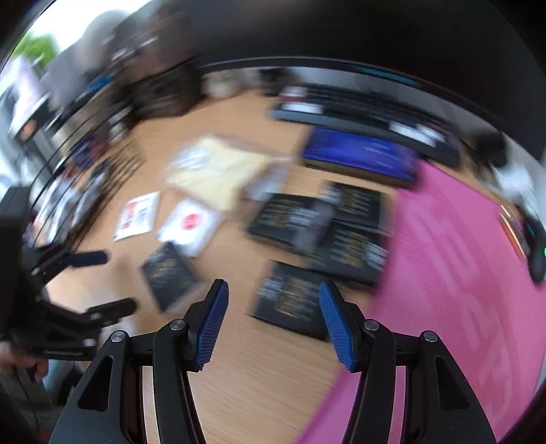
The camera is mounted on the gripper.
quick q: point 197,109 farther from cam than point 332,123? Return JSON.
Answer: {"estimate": true}
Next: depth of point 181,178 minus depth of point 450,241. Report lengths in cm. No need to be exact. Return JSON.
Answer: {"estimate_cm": 7}
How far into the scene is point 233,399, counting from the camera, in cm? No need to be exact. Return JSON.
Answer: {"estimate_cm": 12}
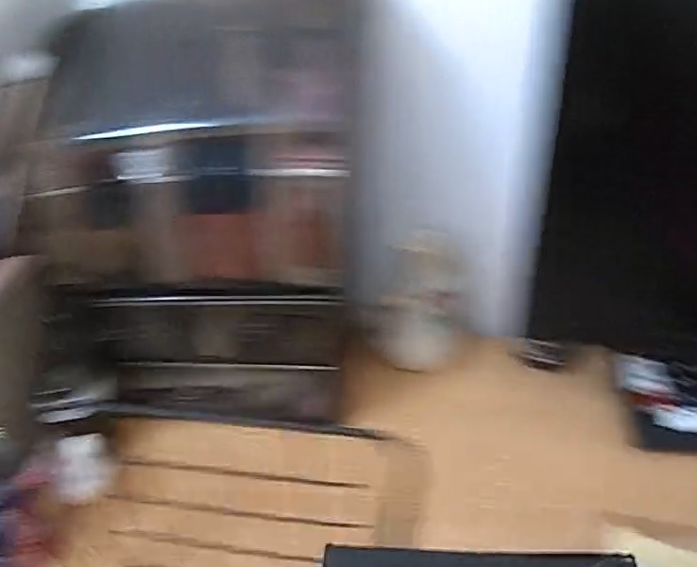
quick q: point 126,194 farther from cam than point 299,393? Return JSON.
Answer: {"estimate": false}
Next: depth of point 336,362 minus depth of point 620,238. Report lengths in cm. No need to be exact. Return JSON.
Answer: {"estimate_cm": 10}
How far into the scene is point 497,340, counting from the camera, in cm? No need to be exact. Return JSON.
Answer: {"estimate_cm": 53}
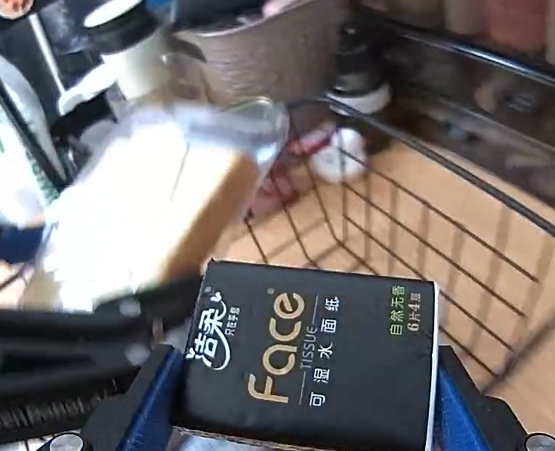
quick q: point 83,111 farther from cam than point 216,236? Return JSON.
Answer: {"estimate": true}
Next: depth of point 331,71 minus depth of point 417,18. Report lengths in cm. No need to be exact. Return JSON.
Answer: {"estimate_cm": 6}
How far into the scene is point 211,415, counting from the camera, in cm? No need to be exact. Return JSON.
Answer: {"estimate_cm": 10}
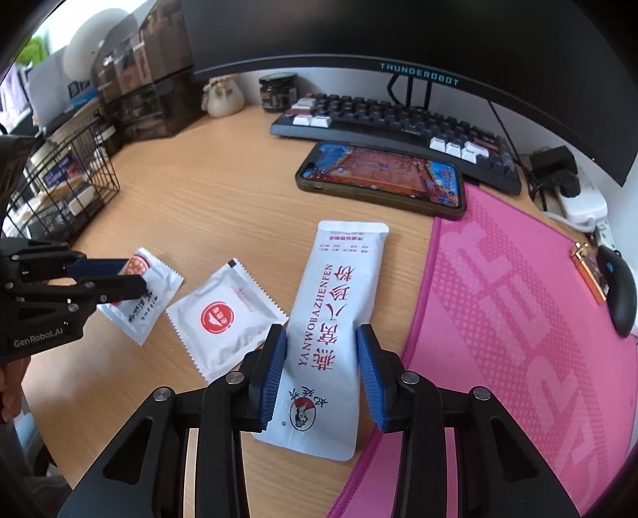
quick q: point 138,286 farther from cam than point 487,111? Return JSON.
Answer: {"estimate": false}
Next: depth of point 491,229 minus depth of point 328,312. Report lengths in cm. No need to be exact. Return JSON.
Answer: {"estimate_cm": 4}
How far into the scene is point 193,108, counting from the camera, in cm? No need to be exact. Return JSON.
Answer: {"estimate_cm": 36}
